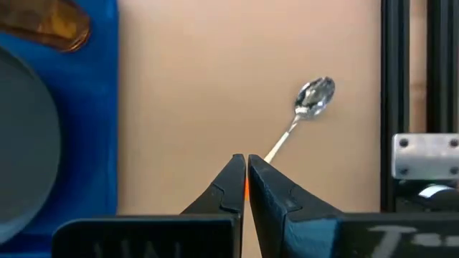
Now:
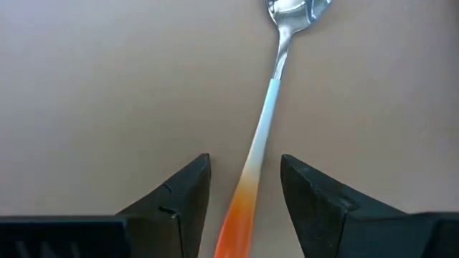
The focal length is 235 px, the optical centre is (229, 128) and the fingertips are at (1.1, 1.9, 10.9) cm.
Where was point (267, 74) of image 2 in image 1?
[285, 129]
